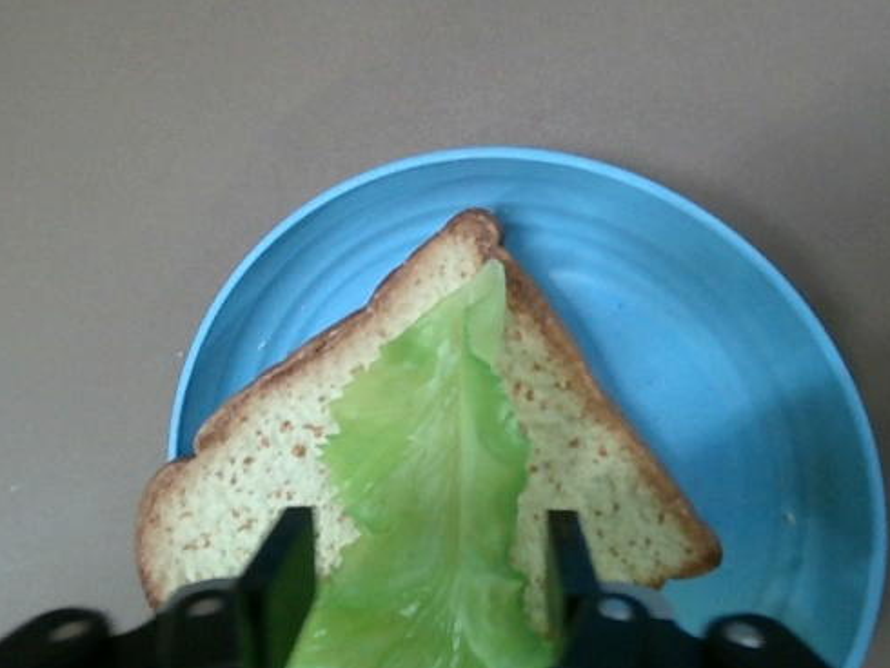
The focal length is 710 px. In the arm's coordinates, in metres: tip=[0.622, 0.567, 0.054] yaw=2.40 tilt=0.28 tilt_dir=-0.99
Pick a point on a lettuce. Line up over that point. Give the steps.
Lettuce: pixel (416, 634)
Going straight down, the gripper lands at: (454, 523)
Offset right in the picture ~ -0.009 m
Offset up in the picture ~ -0.027 m
Picture right, in the arm's axes = (cos(yaw), sin(yaw)) = (cos(2.40), sin(2.40)) = (-0.737, 0.675)
Picture up, in the arm's axes = (-sin(yaw), cos(yaw)) = (-0.675, -0.737)
Move = offset right * picture right + offset up * picture up = -0.009 * (-0.737, 0.675) + (-0.027) * (-0.675, -0.737) = (0.025, 0.014) m
Target = tip + move = (0.622, 0.567) + (0.025, 0.014) = (0.647, 0.581) m
Distance to move = sqrt(0.025**2 + 0.014**2) = 0.029 m
Already lined up (within 0.02 m)? 0.029 >= 0.02, so no
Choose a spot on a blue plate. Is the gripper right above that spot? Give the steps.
Blue plate: pixel (691, 329)
Going straight down, the gripper lands at: (454, 523)
Offset right in the picture ~ 0.059 m
Offset up in the picture ~ 0.047 m
Picture right, in the arm's axes = (cos(yaw), sin(yaw)) = (cos(2.40), sin(2.40)) = (-0.737, 0.675)
Picture up, in the arm's axes = (-sin(yaw), cos(yaw)) = (-0.675, -0.737)
Move = offset right * picture right + offset up * picture up = 0.059 * (-0.737, 0.675) + 0.047 * (-0.675, -0.737) = (-0.075, 0.005) m
Target = tip + move = (0.622, 0.567) + (-0.075, 0.005) = (0.547, 0.572) m
Distance to move = sqrt((-0.075)**2 + 0.005**2) = 0.075 m
Lined up (within 0.02 m)? 0.075 >= 0.02, so no
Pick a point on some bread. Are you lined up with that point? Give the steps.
Bread: pixel (211, 505)
Going straight down, the gripper lands at: (454, 523)
Offset right in the picture ~ -0.070 m
Offset up in the picture ~ 0.000 m
Picture right, in the arm's axes = (cos(yaw), sin(yaw)) = (cos(2.40), sin(2.40)) = (-0.737, 0.675)
Picture up, in the arm's axes = (-sin(yaw), cos(yaw)) = (-0.675, -0.737)
Move = offset right * picture right + offset up * picture up = -0.070 * (-0.737, 0.675) + 0.000 * (-0.675, -0.737) = (0.052, -0.047) m
Target = tip + move = (0.622, 0.567) + (0.052, -0.047) = (0.674, 0.520) m
Distance to move = sqrt(0.052**2 + (-0.047)**2) = 0.070 m
Lined up (within 0.02 m)? 0.070 >= 0.02, so no
